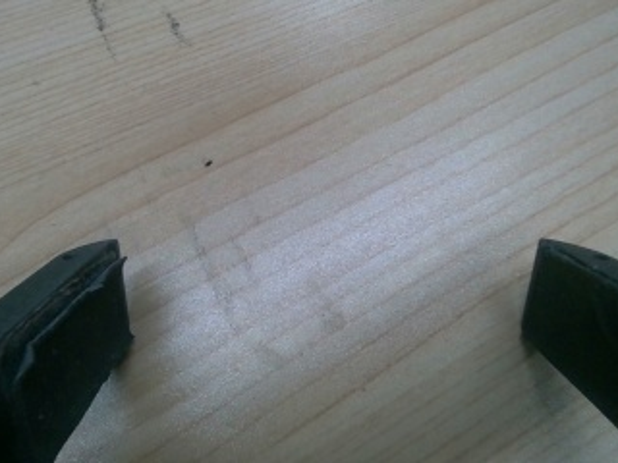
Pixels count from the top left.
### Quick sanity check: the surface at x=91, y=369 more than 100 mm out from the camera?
no

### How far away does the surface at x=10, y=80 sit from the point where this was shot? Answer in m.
0.118 m

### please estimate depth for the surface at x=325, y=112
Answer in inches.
4.7 in

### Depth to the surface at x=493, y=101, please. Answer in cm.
12.5 cm

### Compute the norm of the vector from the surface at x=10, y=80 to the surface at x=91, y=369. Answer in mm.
99 mm

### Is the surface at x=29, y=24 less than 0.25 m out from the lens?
yes

